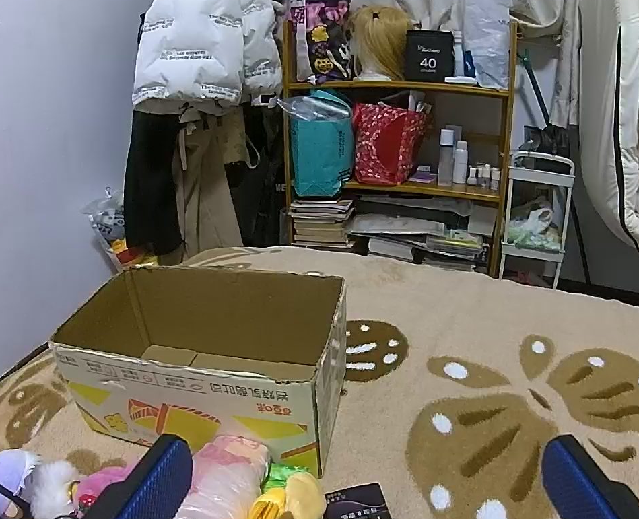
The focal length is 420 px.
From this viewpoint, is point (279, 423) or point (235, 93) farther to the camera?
point (235, 93)

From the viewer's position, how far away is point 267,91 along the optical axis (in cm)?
118.0

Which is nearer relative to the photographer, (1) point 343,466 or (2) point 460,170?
(1) point 343,466

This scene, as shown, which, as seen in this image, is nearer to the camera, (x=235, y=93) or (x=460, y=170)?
(x=235, y=93)

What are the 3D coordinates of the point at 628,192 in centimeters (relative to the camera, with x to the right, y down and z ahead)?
(65.1, -17.0, 70.6)

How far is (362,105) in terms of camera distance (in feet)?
3.97

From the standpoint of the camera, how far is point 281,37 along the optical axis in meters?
1.17

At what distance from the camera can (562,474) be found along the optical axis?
0.08 metres

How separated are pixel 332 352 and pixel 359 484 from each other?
4.28 inches

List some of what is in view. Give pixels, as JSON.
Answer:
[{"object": "purple-haired doll", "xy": [7, 495]}]

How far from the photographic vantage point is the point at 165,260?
1.32 m

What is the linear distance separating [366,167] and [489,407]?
100.2 centimetres

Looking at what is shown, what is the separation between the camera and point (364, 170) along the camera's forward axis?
1.27 m

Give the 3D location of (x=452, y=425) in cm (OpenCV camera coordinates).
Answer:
(12.0, 15.0, 34.1)

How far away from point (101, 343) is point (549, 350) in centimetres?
50.7

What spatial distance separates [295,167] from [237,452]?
3.647ft

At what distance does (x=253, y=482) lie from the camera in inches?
9.49

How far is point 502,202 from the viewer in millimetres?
1143
